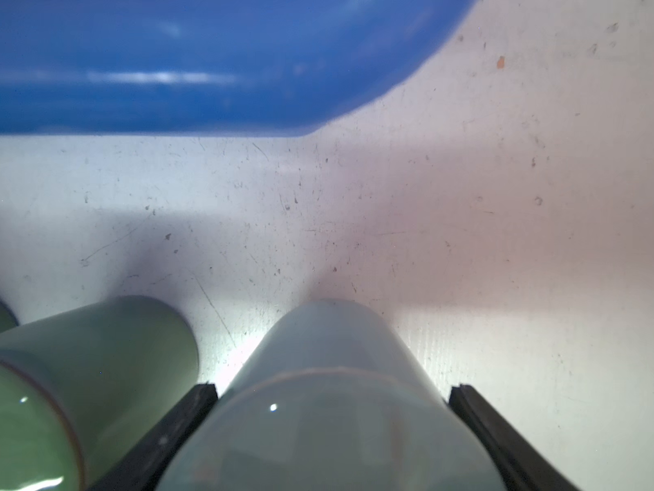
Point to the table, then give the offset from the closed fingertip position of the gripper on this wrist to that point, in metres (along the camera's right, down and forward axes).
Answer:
(554, 213), offset (0.131, -0.068, 0.062)

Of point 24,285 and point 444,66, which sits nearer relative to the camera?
point 444,66

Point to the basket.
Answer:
(170, 64)

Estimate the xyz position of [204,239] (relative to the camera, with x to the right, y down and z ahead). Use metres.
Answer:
(-0.073, -0.004, 0.169)

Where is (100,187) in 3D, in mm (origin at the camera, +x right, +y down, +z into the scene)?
(-134, -32, 170)

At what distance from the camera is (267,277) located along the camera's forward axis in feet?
0.56

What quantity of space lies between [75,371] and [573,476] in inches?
10.85

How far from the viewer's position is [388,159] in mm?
160

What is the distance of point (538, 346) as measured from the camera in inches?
6.42

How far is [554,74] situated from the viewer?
0.15 m

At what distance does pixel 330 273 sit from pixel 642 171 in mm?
193

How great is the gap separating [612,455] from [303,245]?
0.757ft

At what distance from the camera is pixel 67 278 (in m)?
0.17

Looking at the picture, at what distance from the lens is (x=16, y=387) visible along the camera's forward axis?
9.6cm

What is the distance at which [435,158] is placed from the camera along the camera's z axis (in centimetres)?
15.9

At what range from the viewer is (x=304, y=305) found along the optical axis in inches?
6.55

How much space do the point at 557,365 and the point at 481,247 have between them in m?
0.08

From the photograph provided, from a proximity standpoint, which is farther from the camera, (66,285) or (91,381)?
(66,285)
